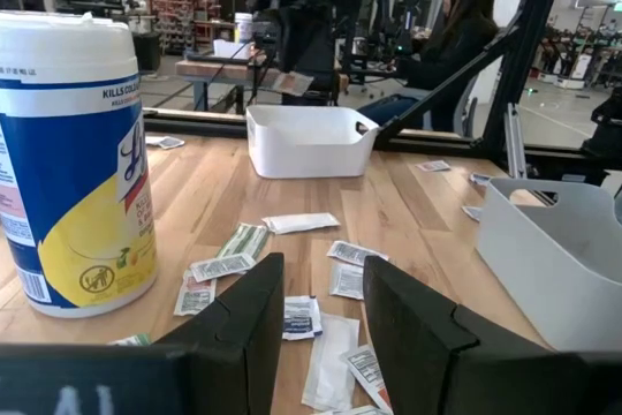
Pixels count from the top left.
[request] Exercise: find the lateral displacement from the fingertips to the white bin at column 577, row 270. (in centimetres) Return JSON. Use signs: + is right.
[reply] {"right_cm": 19.4}
[request] 10 centimetres forward along the gripper axis — would that still leave it short of the white bin at column 577, row 270? Return JSON.
[reply] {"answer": true}
